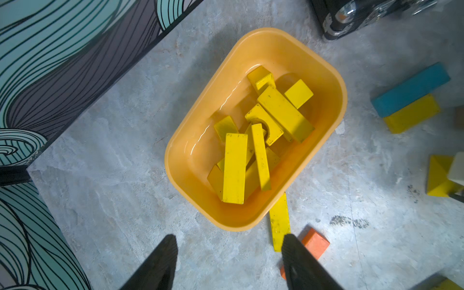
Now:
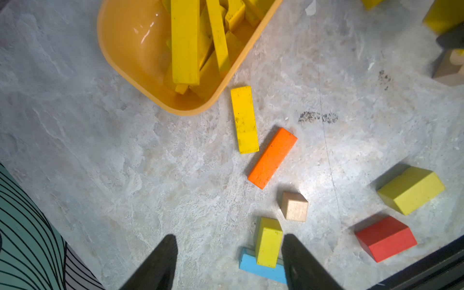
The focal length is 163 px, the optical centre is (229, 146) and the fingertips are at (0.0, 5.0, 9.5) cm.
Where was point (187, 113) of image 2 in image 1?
[233, 229]
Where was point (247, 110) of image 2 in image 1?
[282, 213]
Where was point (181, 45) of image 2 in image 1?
[232, 173]
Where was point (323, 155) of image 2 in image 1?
[355, 258]
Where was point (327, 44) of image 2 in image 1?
[356, 159]
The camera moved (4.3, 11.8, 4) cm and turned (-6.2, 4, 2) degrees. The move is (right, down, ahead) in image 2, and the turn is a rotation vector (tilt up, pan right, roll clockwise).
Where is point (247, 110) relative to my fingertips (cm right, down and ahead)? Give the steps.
Same point in image 1: (282, 213)
Lens distortion: small, but non-square pixels can throw off triangulation
Depth by eye ≈ 23.5 cm
Right of the camera ≈ 2.6 cm
Down from the camera ≈ -5.0 cm
From the fingertips = (right, down, depth) − fingertips = (2.6, -5.0, 23.5) − (0.0, 5.0, 9.5) = (2.6, -10.0, 14.0) cm
If I closed now, would that point be between the fingertips? no
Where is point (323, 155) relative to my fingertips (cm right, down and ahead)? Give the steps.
Same point in image 1: (355, 258)
Lens distortion: small, but non-square pixels can throw off triangulation
Depth by eye ≈ 24.8 cm
Right of the camera ≈ 14.4 cm
Down from the camera ≈ 1.2 cm
From the fingertips = (right, down, depth) − fingertips = (14.4, 1.2, 24.8) − (0.0, 5.0, 9.5) = (14.4, -3.8, 15.3) cm
If I closed now, would that point be between the fingertips? no
